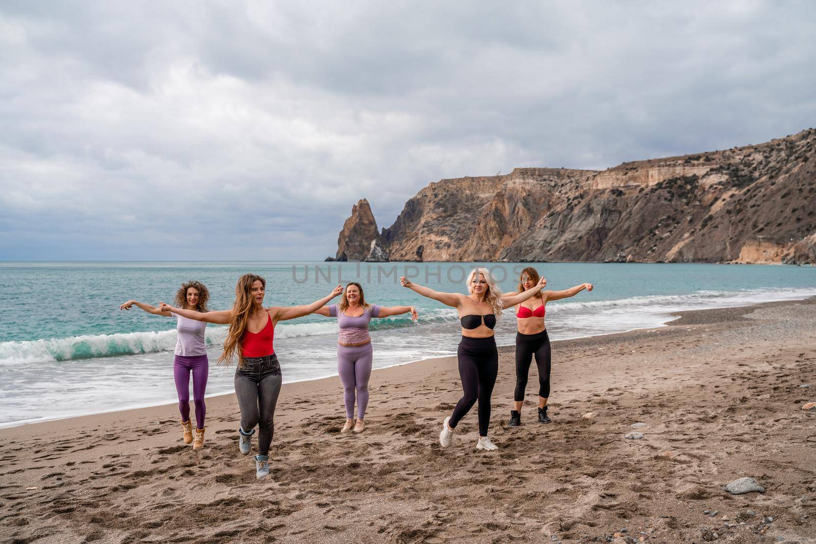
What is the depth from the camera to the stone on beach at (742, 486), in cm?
378.9
